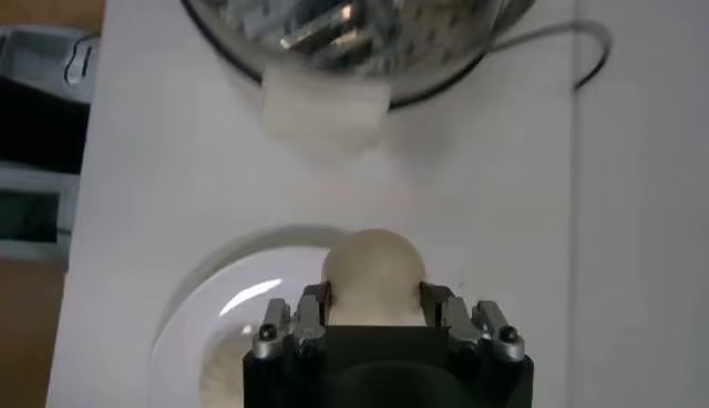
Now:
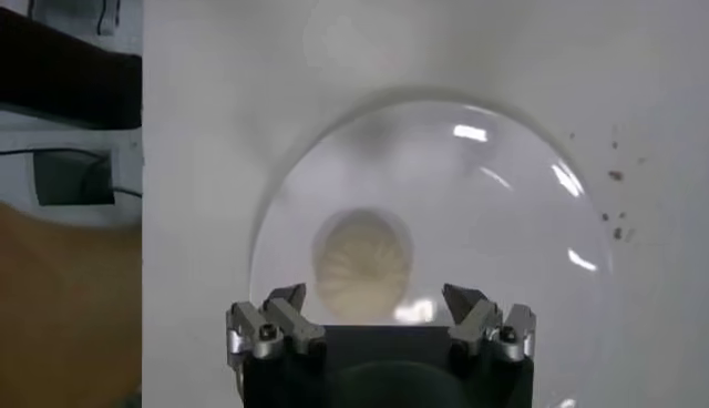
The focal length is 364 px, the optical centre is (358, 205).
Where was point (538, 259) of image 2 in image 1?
hidden
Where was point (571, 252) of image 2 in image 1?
hidden
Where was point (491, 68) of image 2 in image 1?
[363, 223]
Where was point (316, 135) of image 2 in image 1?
[218, 263]
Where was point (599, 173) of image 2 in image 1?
hidden
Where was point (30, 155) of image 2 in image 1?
out of view
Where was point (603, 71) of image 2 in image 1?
[449, 233]
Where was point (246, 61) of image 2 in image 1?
[170, 198]
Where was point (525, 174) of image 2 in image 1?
hidden
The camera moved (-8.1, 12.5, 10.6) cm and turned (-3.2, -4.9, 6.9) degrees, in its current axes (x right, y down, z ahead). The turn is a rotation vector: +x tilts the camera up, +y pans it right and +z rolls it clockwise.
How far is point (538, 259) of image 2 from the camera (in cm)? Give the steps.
Same point in image 1: hidden, so can't triangulate
Estimated depth: about 34.0 cm
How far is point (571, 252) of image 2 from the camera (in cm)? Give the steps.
Same point in image 1: hidden, so can't triangulate
Estimated depth: about 33.4 cm
